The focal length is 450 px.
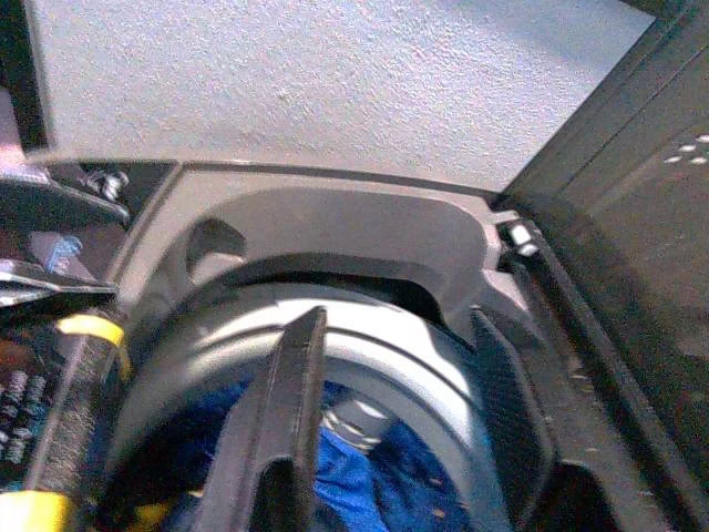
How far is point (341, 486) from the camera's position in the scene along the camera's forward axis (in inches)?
19.49

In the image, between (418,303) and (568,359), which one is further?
(418,303)

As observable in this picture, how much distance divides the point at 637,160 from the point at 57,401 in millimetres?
347

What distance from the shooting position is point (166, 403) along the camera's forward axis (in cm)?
31.3

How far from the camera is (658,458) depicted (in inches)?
9.35

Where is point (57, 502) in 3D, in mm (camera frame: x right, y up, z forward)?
(-115, -94, 174)

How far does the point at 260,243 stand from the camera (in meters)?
0.342

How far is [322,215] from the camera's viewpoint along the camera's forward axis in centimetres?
35.0

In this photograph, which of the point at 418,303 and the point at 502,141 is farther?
the point at 502,141

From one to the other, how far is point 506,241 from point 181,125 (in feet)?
1.159

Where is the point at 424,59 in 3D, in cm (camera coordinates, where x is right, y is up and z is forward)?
(7.3, 21.0, 46.9)

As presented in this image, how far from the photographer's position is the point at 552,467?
66 mm

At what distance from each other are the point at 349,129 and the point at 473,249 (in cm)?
22.2

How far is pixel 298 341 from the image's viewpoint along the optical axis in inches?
3.61

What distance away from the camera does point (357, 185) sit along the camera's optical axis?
35.3 cm

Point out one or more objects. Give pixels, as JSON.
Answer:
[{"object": "drum", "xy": [332, 334]}]

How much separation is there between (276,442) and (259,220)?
278mm
